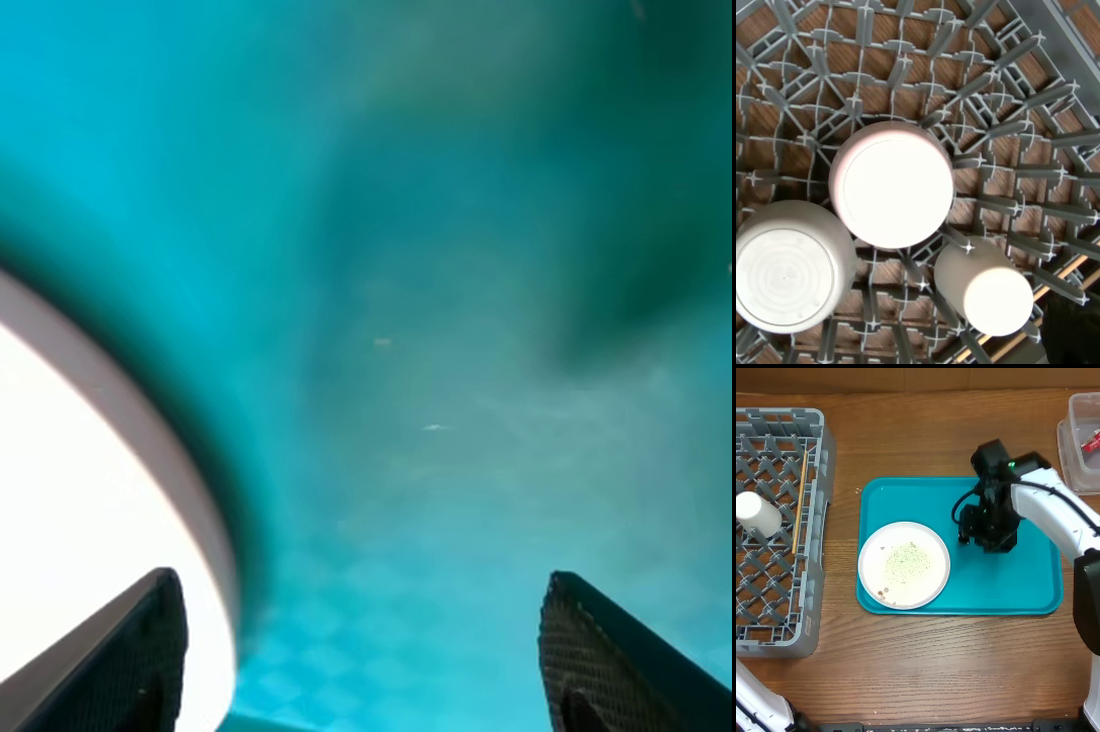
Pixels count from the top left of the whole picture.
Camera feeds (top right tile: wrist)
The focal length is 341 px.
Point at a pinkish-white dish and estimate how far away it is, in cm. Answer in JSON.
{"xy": [891, 185], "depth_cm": 27.7}
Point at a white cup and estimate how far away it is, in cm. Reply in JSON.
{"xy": [985, 285], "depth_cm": 27.2}
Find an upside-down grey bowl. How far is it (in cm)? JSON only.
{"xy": [789, 266], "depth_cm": 27.8}
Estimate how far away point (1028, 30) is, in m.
0.361
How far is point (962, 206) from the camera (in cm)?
38.1
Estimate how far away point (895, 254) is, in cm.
36.9
